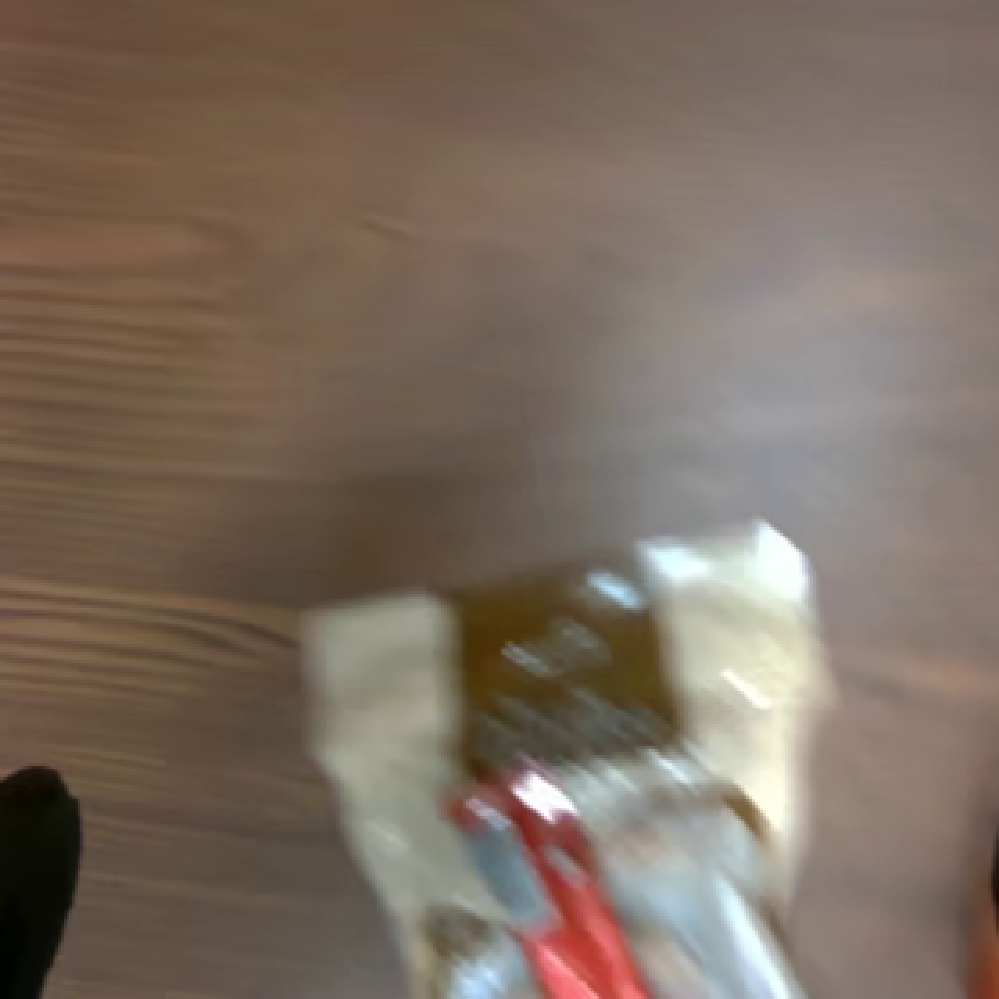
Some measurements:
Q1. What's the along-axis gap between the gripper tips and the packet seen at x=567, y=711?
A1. 14.5 cm

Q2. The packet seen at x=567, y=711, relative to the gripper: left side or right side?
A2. right

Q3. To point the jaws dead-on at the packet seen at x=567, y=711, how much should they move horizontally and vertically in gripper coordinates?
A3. 1.3 cm to the right, 10.4 cm down

